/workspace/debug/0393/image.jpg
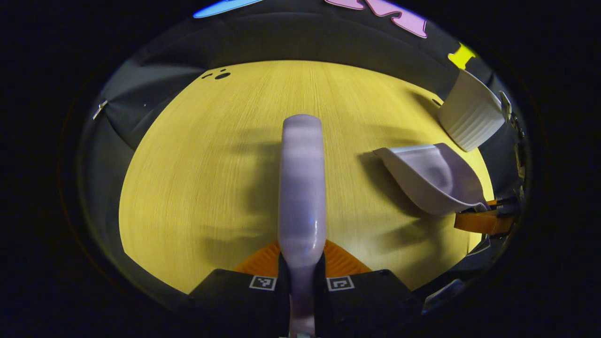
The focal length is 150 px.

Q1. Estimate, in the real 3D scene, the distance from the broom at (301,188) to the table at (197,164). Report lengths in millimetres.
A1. A straight line from the broom at (301,188) to the table at (197,164) would be 176 mm long.

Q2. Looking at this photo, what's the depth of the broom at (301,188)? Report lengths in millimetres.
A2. Seen from the camera, the broom at (301,188) lies at a depth of 113 mm.

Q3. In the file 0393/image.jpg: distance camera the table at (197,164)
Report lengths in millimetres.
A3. The table at (197,164) has a depth from the camera of 189 mm.

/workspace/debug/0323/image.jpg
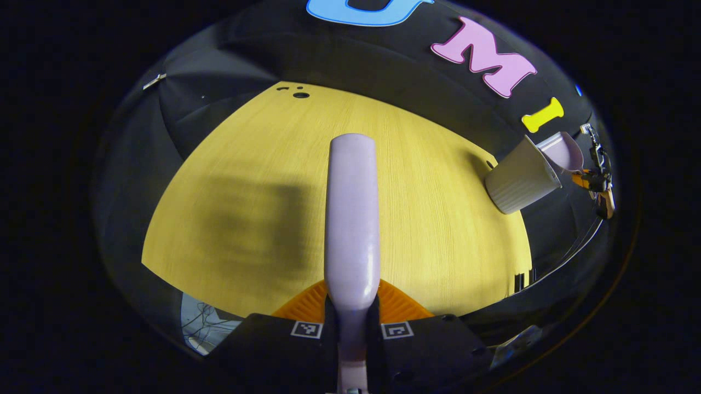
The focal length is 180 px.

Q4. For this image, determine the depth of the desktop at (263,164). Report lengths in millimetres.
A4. The depth at the desktop at (263,164) is 287 mm.

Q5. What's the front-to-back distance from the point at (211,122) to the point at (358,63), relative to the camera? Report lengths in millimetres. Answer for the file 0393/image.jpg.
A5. Along the optical axis, the point at (358,63) is offset behind the point at (211,122) by 150 mm.

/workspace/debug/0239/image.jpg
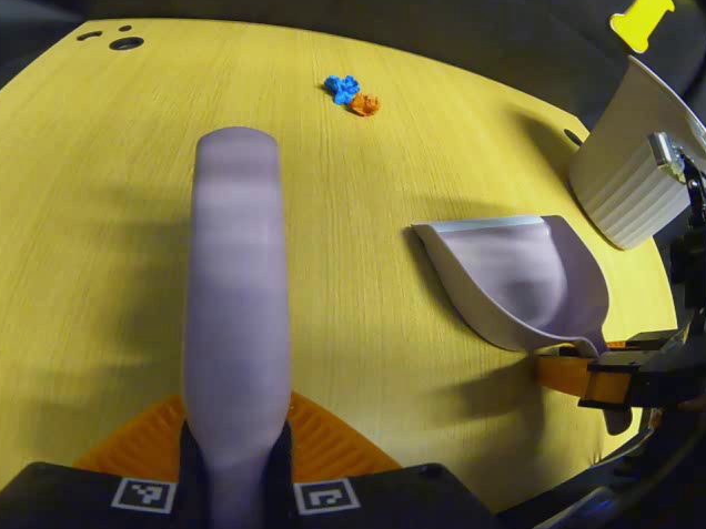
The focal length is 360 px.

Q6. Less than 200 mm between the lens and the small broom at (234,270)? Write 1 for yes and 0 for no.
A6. 1

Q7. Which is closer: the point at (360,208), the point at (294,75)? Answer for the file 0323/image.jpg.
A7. From the camera's viewpoint, the closer of the point at (360,208) and the point at (294,75) is the point at (360,208).

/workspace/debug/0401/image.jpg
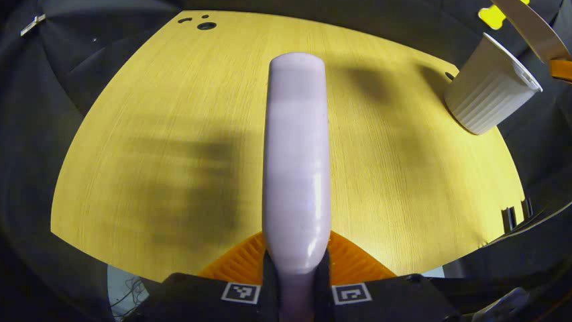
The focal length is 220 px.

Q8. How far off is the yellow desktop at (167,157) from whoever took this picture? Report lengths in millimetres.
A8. The distance from the camera to the yellow desktop at (167,157) comes out to 272 mm.

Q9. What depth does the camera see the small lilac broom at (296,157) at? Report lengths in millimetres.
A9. Seen from the camera, the small lilac broom at (296,157) lies at a depth of 115 mm.

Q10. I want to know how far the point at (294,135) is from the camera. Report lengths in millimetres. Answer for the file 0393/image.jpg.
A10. From where the picture was taken, the point at (294,135) is about 130 mm away.

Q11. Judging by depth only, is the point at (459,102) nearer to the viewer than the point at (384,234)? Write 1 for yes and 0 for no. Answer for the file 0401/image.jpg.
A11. 0

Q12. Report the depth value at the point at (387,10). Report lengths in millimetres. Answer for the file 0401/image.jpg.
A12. From the lens, the point at (387,10) is about 420 mm away.

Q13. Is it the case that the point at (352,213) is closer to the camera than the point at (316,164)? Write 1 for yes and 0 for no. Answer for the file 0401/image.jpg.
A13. 0

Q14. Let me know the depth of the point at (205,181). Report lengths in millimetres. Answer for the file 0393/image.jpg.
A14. Measured from the camera, the point at (205,181) is 177 mm away.

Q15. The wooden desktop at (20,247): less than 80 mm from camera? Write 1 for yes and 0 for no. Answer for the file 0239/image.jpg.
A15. 0

